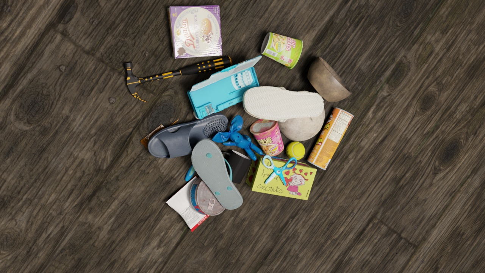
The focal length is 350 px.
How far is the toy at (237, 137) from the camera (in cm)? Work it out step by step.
Opposite edges: (231, 120), (263, 154)
Actual size parallel to the image plane ≈ 15.0 cm
Apparent size = √((263 − 231)² + (154 − 120)²) = 47 px
Distance from the camera = focal length × actual size ÷ apparent size = 350 × 15.0 ÷ 47 = 111.7 cm
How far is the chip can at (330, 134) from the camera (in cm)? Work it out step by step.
Opposite edges: (344, 110), (315, 166)
Actual size parallel to the image plane ≈ 22.3 cm
Apparent size = √((344 − 315)² + (166 − 110)²) = 63 px
Distance from the camera = focal length × actual size ÷ apparent size = 350 × 22.3 ÷ 63 = 123.9 cm
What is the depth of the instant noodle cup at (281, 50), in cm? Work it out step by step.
Opposite edges: (263, 40), (300, 56)
Actual size parallel to the image plane ≈ 12.6 cm
Apparent size = √((300 − 263)² + (56 − 40)²) = 40 px
Distance from the camera = focal length × actual size ÷ apparent size = 350 × 12.6 ÷ 40 = 110.2 cm
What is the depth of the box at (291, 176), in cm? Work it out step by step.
Opposite edges: (249, 171), (313, 182)
Actual size parallel to the image plane ≈ 22.8 cm
Apparent size = √((313 − 249)² + (182 − 171)²) = 65 px
Distance from the camera = focal length × actual size ÷ apparent size = 350 × 22.8 ÷ 65 = 122.8 cm
